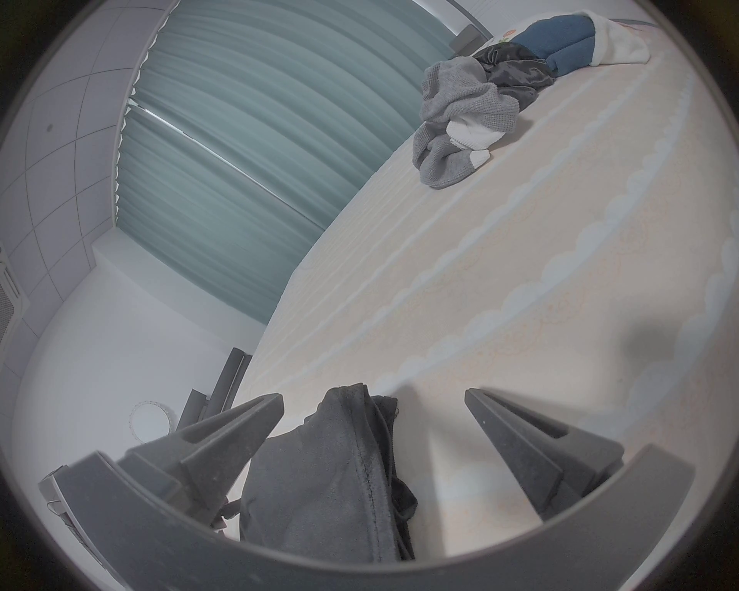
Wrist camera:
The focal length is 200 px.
In this picture, how far from the camera is the surface at (537, 256)? -> 0.3 feet
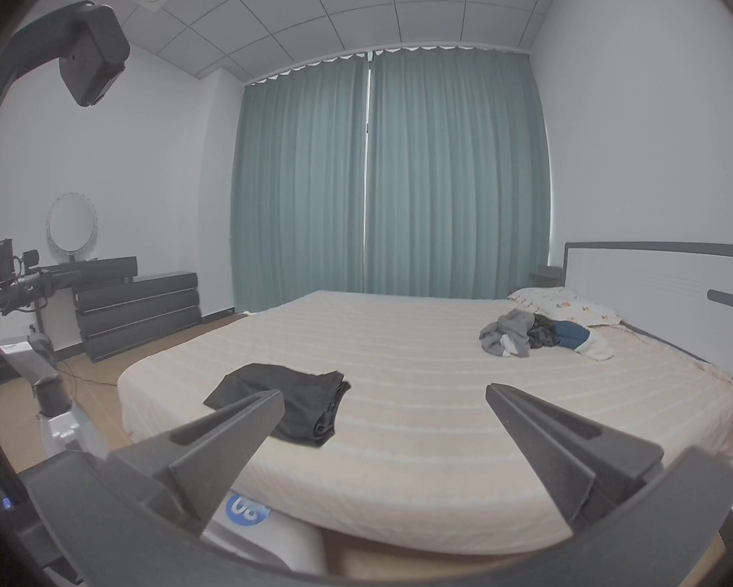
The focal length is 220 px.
In this picture, how far from the camera is the surface at (390, 280)? -> 6.5 feet
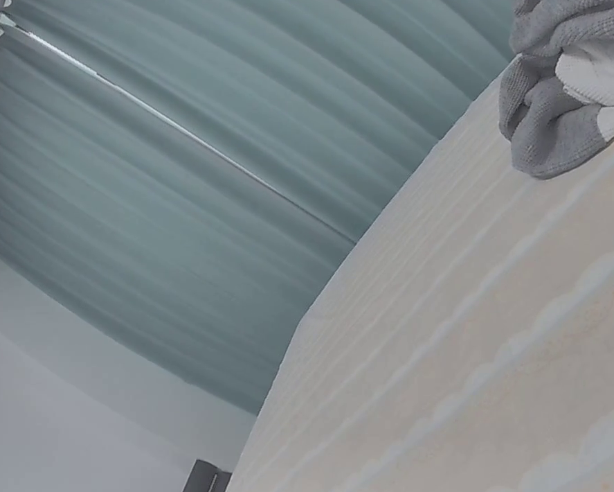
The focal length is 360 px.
In this picture, how far from the camera is the surface at (559, 31)? -> 0.7 feet
